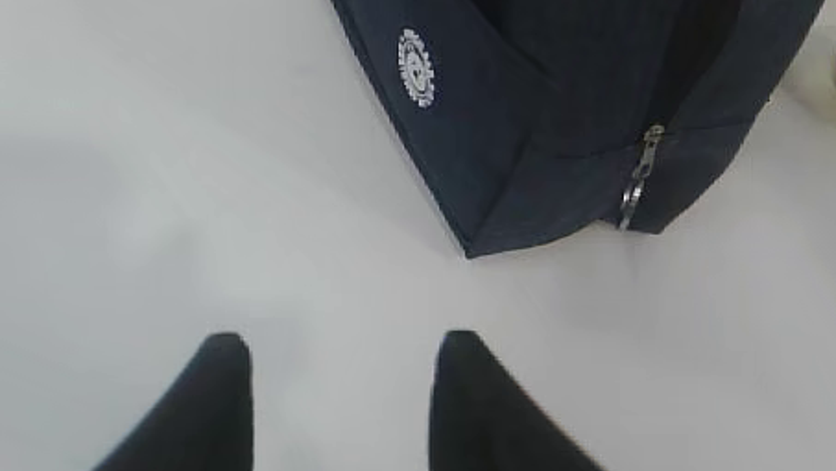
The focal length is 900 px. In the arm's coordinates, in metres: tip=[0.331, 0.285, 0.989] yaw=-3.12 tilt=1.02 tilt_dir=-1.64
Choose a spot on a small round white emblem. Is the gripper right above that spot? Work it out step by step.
Small round white emblem: at (416, 67)
Where the gripper would land: below the image
Error right in the image ≈ 0.052 m
Error up in the image ≈ 0.205 m
Image right, in the arm's axes = (cos(yaw), sin(yaw)) = (cos(-3.12), sin(-3.12)) = (-1.000, -0.022)
Image up, in the arm's axes = (-sin(yaw), cos(yaw)) = (0.022, -1.000)
Move = error right · image right + error up · image up = 0.052 · (-1.000, -0.022) + 0.205 · (0.022, -1.000) = (-0.047, -0.206) m
Target = tip + move = (0.331, 0.285) + (-0.047, -0.206) = (0.284, 0.079) m
Length of the move = √((-0.047)² + (-0.206)²) = 0.211 m
Lined up (within 0.02 m)? 0.211 ≥ 0.02, so no
